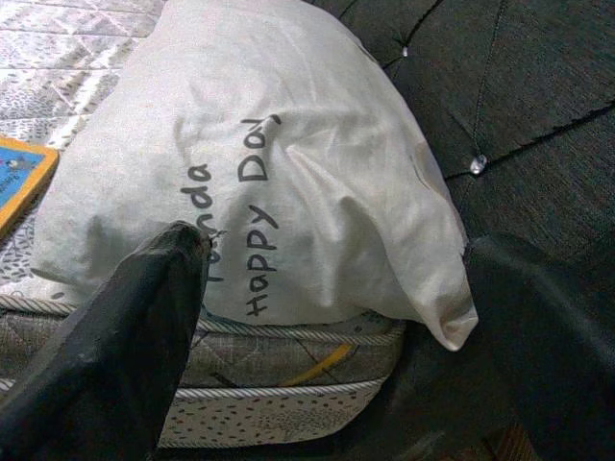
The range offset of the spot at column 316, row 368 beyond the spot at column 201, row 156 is ten centimetres.
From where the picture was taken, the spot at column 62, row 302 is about thirty centimetres away.
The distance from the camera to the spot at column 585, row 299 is seven centimetres.
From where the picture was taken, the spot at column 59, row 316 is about thirty centimetres away.
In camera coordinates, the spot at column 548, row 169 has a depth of twenty-nine centimetres.
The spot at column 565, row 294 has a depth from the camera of seven centimetres.
